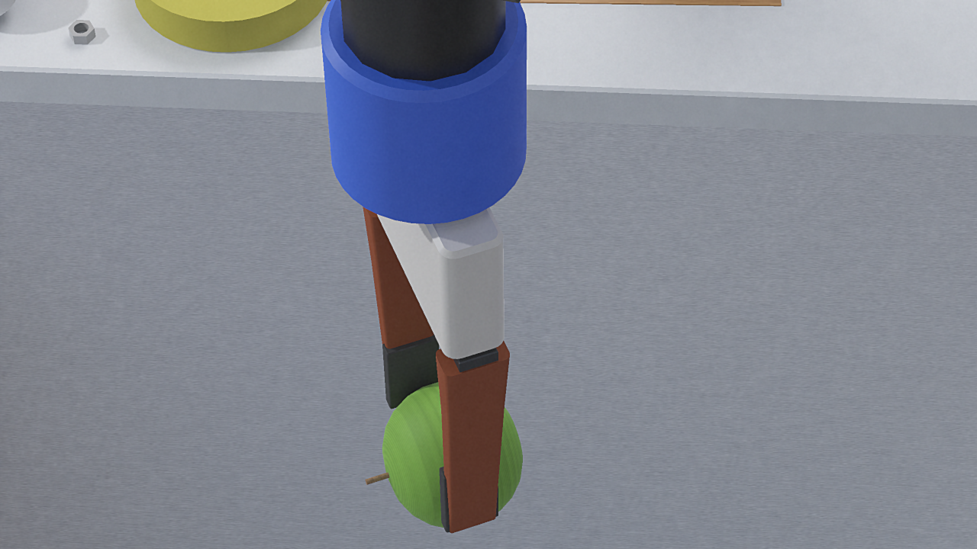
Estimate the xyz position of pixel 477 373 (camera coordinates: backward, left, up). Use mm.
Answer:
(-951, 4, -37)

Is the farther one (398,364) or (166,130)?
(166,130)

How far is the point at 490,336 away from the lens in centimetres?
93.8

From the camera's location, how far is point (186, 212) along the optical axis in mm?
2572

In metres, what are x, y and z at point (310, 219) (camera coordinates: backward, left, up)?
(-2.564, 0.182, 0.057)

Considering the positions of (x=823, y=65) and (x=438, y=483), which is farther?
(x=823, y=65)

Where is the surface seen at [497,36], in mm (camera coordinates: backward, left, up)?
(-862, -3, 82)

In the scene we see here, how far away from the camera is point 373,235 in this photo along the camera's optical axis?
1.007 m

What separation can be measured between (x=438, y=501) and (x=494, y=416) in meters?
0.082

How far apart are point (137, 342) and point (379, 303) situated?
145.5 centimetres

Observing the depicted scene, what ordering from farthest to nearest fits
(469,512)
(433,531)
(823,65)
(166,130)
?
(166,130) > (433,531) > (823,65) > (469,512)

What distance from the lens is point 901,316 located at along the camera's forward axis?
8.118 feet

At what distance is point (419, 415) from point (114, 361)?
56.61 inches

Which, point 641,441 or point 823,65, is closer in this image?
point 823,65

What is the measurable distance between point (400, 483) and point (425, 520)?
0.070ft

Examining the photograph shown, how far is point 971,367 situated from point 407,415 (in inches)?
57.71

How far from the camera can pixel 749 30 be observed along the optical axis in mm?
1408

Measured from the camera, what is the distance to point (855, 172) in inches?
102.23

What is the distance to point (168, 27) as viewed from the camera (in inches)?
55.07

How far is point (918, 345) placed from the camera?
2451mm

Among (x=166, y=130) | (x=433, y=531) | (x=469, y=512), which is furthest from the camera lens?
(x=166, y=130)

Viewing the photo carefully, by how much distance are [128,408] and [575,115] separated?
1112 millimetres

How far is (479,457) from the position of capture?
100.2 cm
